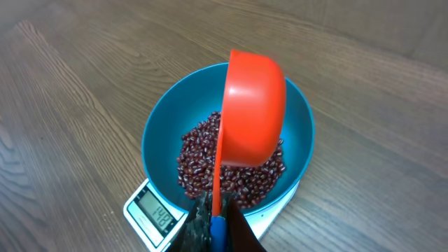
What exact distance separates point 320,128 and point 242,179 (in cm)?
14.5

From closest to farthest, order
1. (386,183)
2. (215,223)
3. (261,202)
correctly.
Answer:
(215,223) → (261,202) → (386,183)

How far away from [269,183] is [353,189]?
10.8 centimetres

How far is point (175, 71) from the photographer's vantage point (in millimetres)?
423

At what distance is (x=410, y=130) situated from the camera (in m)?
0.283

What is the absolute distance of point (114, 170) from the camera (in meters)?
0.339

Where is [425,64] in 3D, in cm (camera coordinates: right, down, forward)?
(29.5, -8.7, 32.6)

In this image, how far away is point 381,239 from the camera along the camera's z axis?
233mm

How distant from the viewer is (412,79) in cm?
32.0

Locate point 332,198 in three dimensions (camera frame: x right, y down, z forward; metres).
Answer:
(0.128, 0.085, 0.261)

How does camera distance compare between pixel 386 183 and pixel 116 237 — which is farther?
pixel 116 237

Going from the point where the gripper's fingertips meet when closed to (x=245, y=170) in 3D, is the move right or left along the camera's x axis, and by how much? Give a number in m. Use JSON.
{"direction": "right", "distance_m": 0.025}

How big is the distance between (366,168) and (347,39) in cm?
22.8

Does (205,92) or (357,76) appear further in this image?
(357,76)

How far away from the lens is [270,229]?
0.846ft

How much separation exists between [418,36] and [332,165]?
218 mm

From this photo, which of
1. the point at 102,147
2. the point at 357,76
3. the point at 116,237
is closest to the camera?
the point at 116,237

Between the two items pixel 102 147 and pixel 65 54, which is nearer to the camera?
pixel 102 147

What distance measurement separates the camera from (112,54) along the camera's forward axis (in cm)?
49.0

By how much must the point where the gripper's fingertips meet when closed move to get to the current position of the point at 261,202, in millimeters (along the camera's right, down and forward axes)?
(39, 42, 130)

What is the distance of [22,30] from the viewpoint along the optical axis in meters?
0.631

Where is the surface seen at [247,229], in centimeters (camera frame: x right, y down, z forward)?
(0.7, 3.0, 6.5)

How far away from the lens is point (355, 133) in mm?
296

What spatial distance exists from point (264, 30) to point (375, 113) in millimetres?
244

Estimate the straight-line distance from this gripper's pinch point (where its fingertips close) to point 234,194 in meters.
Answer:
0.135

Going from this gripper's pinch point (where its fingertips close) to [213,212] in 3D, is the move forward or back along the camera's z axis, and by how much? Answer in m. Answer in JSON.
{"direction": "back", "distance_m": 0.020}

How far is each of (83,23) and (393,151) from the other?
71.1cm
